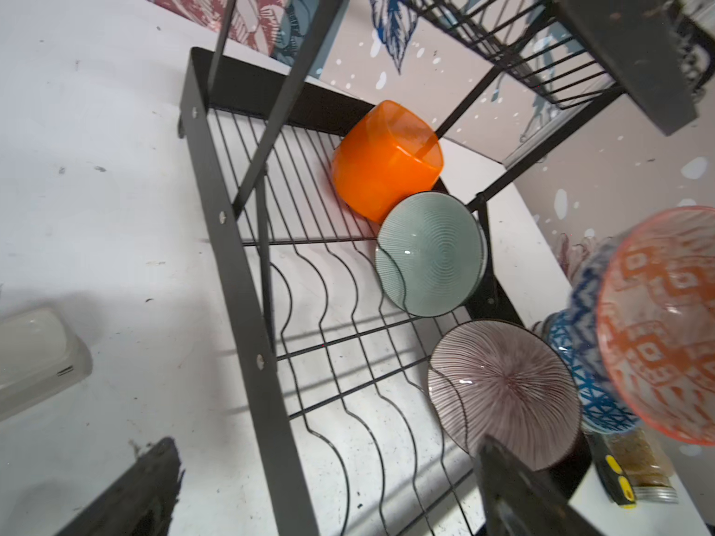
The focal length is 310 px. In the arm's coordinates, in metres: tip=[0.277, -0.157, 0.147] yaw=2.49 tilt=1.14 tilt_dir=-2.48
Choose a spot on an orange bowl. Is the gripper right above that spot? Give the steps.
Orange bowl: at (387, 165)
Going straight down, the gripper lands at: (212, 479)
Gap right in the picture ≈ 0.100 m
Gap up in the picture ≈ 0.243 m
Picture right, in the arm's axes = (cos(yaw), sin(yaw)) = (cos(2.49), sin(2.49)) = (-0.795, 0.606)
Picture up, in the arm's axes = (-sin(yaw), cos(yaw)) = (-0.606, -0.795)
Move = gap right × picture right + gap up × picture up = 0.100 × (-0.795, 0.606) + 0.243 × (-0.606, -0.795) = (-0.227, -0.133) m
New position = tip + move = (0.277, -0.157) + (-0.227, -0.133) = (0.050, -0.290) m
Distance to move = √((-0.227)² + (-0.133)²) = 0.263 m
Lined up (within 0.02 m)? 0.263 ≥ 0.02, so no
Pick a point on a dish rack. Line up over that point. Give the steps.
Dish rack: at (369, 476)
Going straight down, the gripper lands at: (212, 479)
Gap right in the picture ≈ 0.113 m
Gap up in the picture ≈ 0.005 m
Picture right, in the arm's axes = (cos(yaw), sin(yaw)) = (cos(2.49), sin(2.49)) = (-0.795, 0.606)
Picture up, in the arm's axes = (-sin(yaw), cos(yaw)) = (-0.606, -0.795)
Move = gap right × picture right + gap up × picture up = 0.113 × (-0.795, 0.606) + 0.005 × (-0.606, -0.795) = (-0.093, 0.065) m
New position = tip + move = (0.277, -0.157) + (-0.093, 0.065) = (0.184, -0.092) m
Distance to move = √((-0.093)² + 0.065²) = 0.113 m
Lined up before the move (within 0.02 m)? 0.113 ≥ 0.02, so no
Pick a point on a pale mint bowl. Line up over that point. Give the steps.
Pale mint bowl: at (430, 238)
Going straight down, the gripper lands at: (212, 479)
Gap right in the picture ≈ 0.158 m
Gap up in the picture ≈ 0.191 m
Picture right, in the arm's axes = (cos(yaw), sin(yaw)) = (cos(2.49), sin(2.49)) = (-0.795, 0.606)
Picture up, in the arm's axes = (-sin(yaw), cos(yaw)) = (-0.606, -0.795)
Move = gap right × picture right + gap up × picture up = 0.158 × (-0.795, 0.606) + 0.191 × (-0.606, -0.795) = (-0.241, -0.056) m
New position = tip + move = (0.277, -0.157) + (-0.241, -0.056) = (0.036, -0.213) m
Distance to move = √((-0.241)² + (-0.056)²) = 0.247 m
Lined up before the move (within 0.02 m)? 0.247 ≥ 0.02, so no
